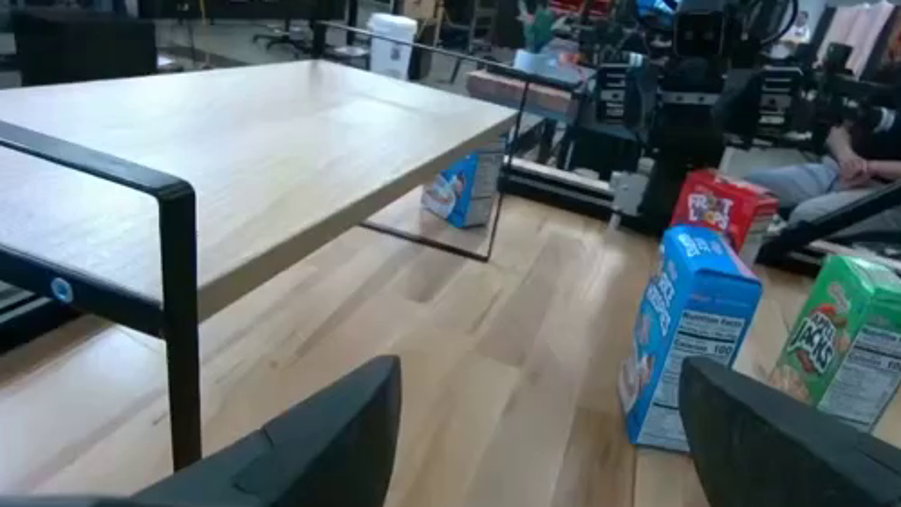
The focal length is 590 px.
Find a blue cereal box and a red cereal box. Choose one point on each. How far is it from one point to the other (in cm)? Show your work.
Blue cereal box: pixel (701, 294), depth ≈ 31.9 cm
Red cereal box: pixel (726, 204), depth ≈ 52.0 cm
Gap in the image plane ≈ 12.1 cm
Depth gap = 52.0 - 31.9 = 20.1 cm
Distance = √(gap in the image plane² + depth gap²) = √(12.1² + 20.1²) = 23.5 cm
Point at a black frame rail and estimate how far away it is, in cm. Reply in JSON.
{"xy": [163, 320], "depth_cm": 15.1}
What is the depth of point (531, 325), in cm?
47.8
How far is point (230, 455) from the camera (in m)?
0.067
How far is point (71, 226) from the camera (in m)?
0.182
